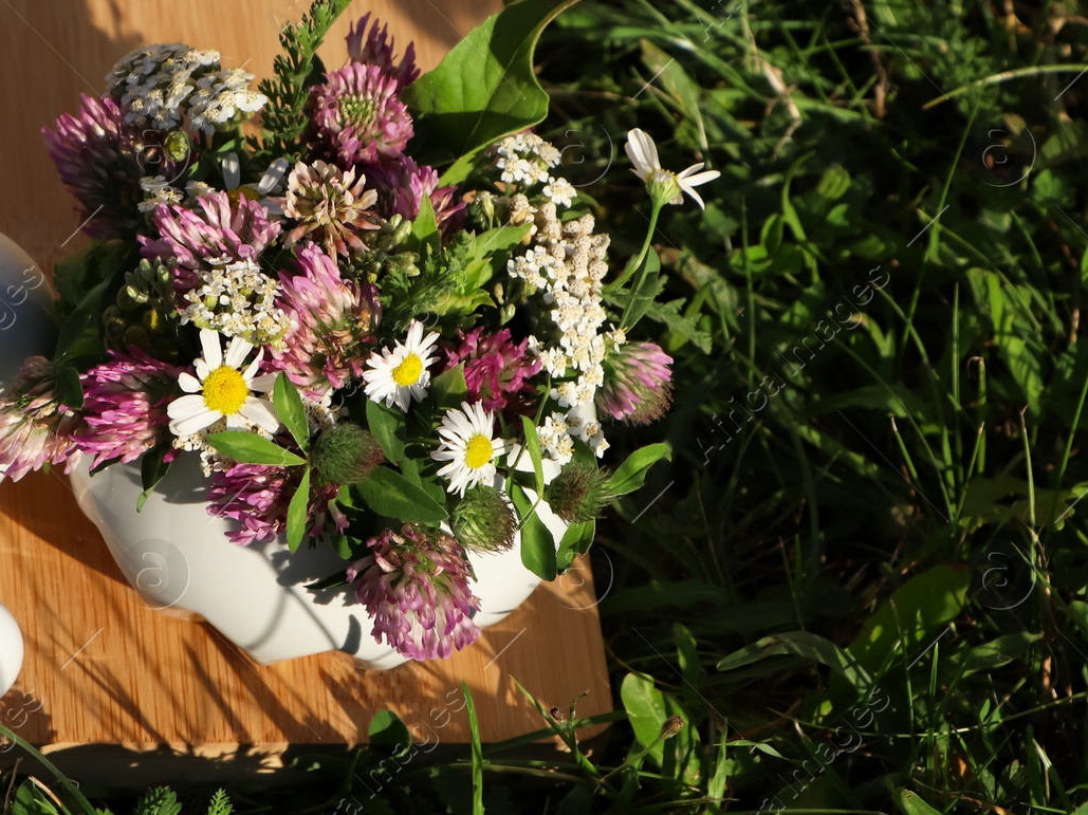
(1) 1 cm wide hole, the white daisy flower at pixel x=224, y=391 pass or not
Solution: no
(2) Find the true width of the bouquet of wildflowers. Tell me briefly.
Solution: Approximately 15.4 cm.
